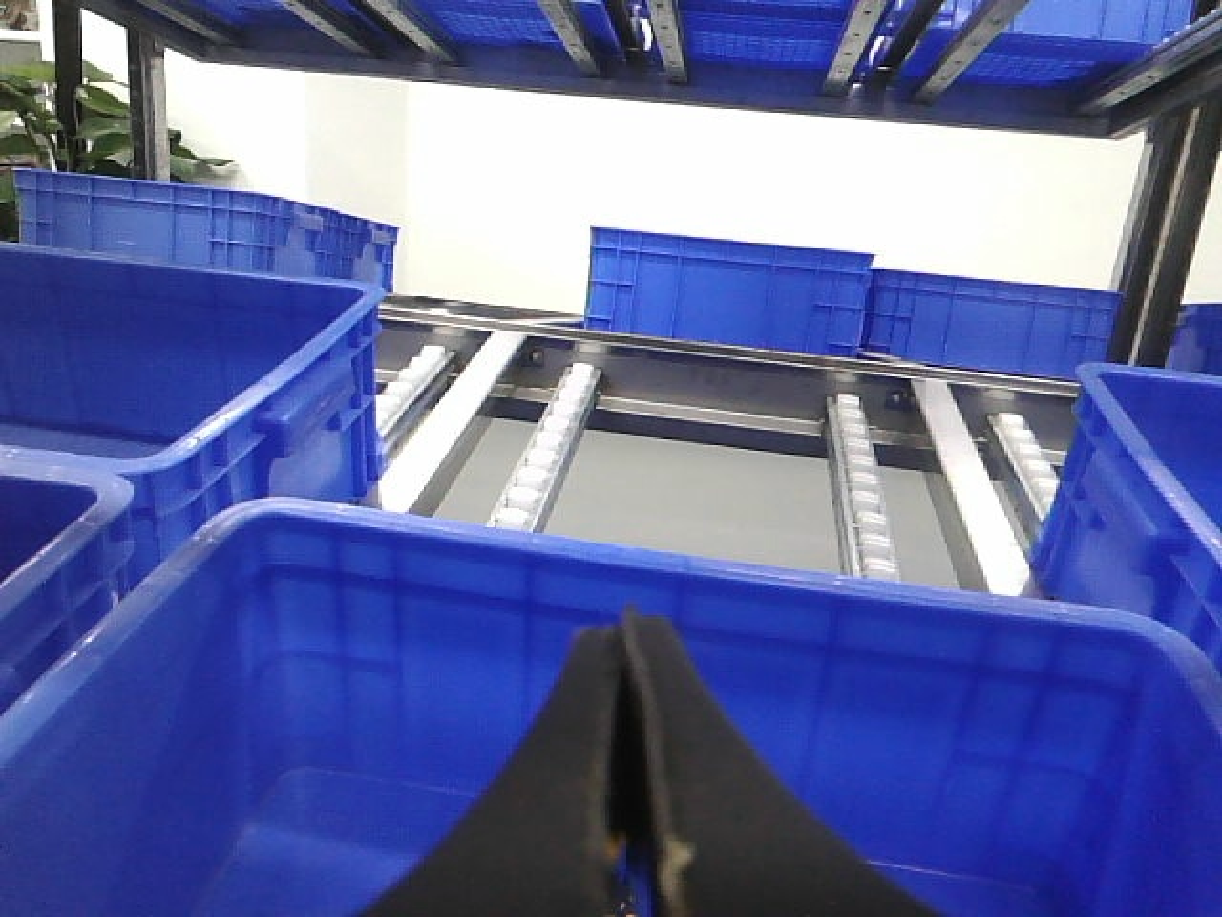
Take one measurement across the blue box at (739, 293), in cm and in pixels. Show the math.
Physical span ≈ 37.2 cm
Edge pixels: (590, 279), (863, 305)
Span in pixels = √((863 - 590)² + (305 - 279)²) = 274 px
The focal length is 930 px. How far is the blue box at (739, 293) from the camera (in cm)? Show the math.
Distance from the camera = focal length · physical span / span in pixels = 930 · 37.2 / 274 = 126.3 cm
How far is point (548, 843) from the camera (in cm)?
7.1
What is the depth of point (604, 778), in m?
0.08
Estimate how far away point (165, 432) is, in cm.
77.7
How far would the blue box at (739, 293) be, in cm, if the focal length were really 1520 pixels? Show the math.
Distance from the camera = focal length · physical span / span in pixels = 1520 · 37.2 / 274 = 206.4 cm
